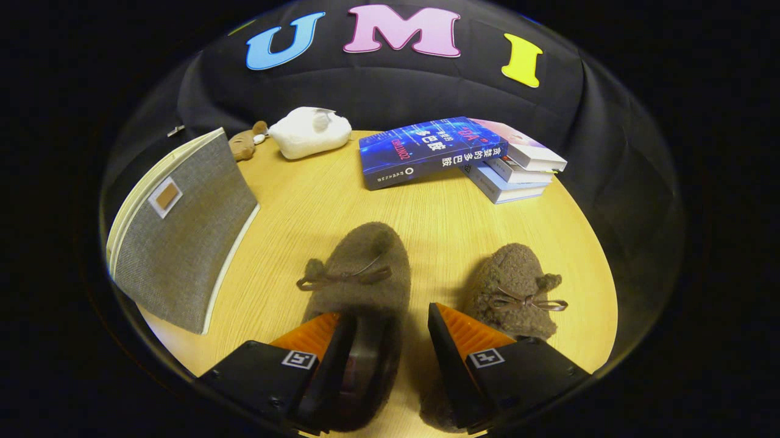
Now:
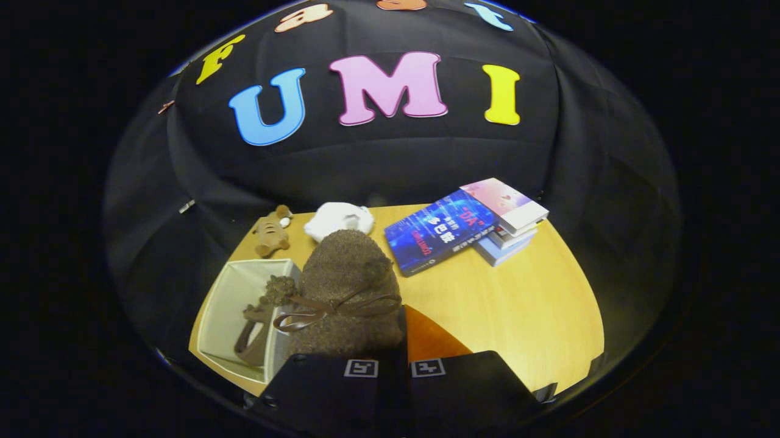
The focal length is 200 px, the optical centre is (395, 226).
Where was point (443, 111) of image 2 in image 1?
[456, 54]
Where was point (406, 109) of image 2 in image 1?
[415, 46]
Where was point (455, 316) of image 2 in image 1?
[429, 252]
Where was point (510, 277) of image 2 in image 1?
[516, 220]
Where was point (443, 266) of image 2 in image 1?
[425, 186]
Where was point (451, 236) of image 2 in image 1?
[441, 145]
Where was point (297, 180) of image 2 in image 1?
[285, 103]
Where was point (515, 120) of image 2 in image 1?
[534, 83]
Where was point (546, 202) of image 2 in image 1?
hidden
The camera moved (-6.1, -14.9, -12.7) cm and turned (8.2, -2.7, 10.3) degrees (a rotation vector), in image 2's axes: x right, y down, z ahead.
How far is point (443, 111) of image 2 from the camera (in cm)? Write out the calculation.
In image 1: (456, 54)
Lens distortion: too large to triangulate
Estimated depth ≈ 55.7 cm
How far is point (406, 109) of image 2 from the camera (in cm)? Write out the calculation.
In image 1: (415, 46)
Lens distortion: too large to triangulate
Estimated depth ≈ 55.5 cm
